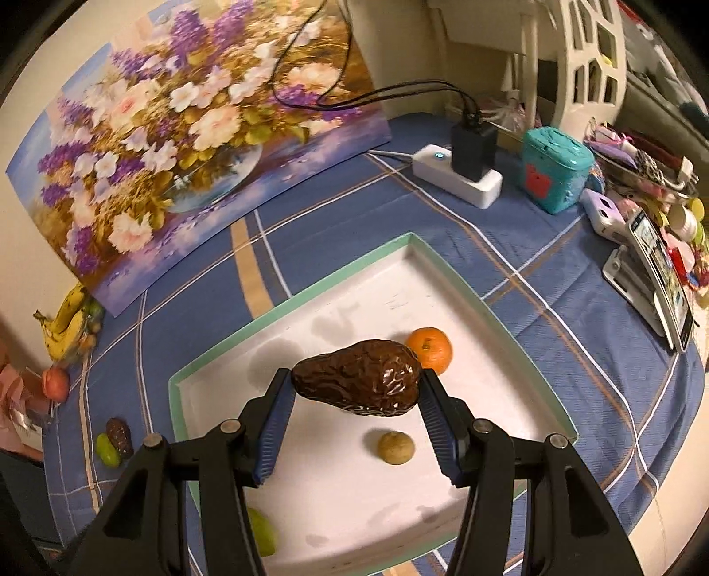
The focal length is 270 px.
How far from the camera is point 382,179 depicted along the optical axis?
0.347m

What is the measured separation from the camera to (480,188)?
26.7cm

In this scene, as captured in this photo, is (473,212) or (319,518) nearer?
(319,518)

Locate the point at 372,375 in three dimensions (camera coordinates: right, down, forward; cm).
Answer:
(0.8, 2.7, 10.2)

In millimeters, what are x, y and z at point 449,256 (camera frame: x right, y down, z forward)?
(96, -48, 259)

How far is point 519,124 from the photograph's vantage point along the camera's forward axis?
1.162ft

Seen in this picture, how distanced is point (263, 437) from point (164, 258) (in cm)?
41.5

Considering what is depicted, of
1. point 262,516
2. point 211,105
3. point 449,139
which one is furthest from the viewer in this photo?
point 449,139

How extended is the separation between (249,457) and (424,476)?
160mm

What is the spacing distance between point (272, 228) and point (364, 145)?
0.668ft

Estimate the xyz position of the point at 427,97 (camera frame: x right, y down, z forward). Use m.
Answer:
(0.154, -0.432, 0.431)

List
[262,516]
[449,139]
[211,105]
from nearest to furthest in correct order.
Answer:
1. [262,516]
2. [211,105]
3. [449,139]

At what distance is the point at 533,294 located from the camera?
0.218 m

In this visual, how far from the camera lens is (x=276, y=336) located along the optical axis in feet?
0.851

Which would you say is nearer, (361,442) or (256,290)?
(361,442)

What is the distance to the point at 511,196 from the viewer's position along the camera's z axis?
0.281 m

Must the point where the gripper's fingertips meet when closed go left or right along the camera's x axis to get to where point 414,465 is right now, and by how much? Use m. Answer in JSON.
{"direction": "right", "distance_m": 0.045}

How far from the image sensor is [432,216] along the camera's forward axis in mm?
292

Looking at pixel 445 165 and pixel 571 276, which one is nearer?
pixel 571 276

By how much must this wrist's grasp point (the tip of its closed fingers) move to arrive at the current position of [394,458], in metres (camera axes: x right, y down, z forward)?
(0.027, 0.070, 0.035)

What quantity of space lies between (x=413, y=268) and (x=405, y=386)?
17.9 centimetres

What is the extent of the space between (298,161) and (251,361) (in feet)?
0.960

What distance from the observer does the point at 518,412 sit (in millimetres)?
174

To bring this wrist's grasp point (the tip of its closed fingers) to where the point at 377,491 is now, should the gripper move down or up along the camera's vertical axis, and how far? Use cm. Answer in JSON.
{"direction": "down", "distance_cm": 10.6}

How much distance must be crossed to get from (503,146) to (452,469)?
47.0 centimetres

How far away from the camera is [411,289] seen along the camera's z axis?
0.823ft

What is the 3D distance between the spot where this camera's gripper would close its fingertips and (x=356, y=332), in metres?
0.114
